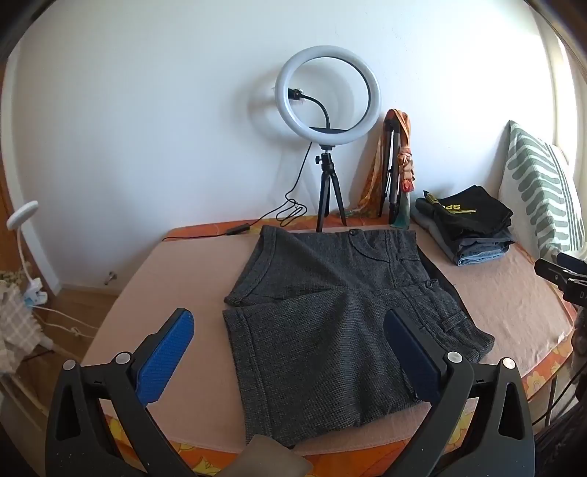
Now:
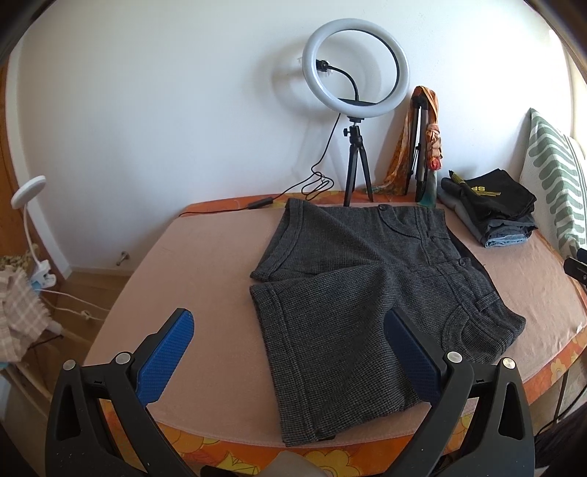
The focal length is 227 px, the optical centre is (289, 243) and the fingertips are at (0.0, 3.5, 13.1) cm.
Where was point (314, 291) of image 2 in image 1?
[279, 316]
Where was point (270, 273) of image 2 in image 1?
[242, 299]
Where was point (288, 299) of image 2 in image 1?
[255, 323]
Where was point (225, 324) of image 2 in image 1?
[200, 344]
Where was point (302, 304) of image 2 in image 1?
[268, 328]
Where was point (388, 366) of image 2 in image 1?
[343, 385]
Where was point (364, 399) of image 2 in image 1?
[318, 414]
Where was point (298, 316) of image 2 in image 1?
[264, 338]
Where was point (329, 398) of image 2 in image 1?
[289, 412]
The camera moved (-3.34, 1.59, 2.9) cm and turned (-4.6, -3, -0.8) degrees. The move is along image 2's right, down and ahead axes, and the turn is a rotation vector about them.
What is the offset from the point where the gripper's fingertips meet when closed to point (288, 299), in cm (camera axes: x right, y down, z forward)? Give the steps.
Match in image 1: (255, 323)
Lens distortion: too large to triangulate
Depth by eye ≈ 30.1 cm
Right of the camera ≈ -0.1 cm
Down from the camera ≈ 7.6 cm
From the fingertips = (right, down, depth) - fingertips = (-0.1, 7.6, 30.1) - (0.0, 3.5, 13.1) = (-0.1, 4.1, 17.0) cm
If I closed now, would that point be between the fingertips? no
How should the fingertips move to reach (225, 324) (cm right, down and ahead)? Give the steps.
Match in image 1: (200, 344)
Lens distortion: too large to triangulate
Depth by eye ≈ 30.1 cm
Right of the camera ≈ -9.1 cm
Down from the camera ≈ 11.6 cm
From the fingertips = (right, down, depth) - fingertips = (-9.1, 11.6, 30.1) - (0.0, 3.5, 13.1) = (-9.1, 8.1, 17.0) cm
If I closed now, would that point be between the fingertips? no
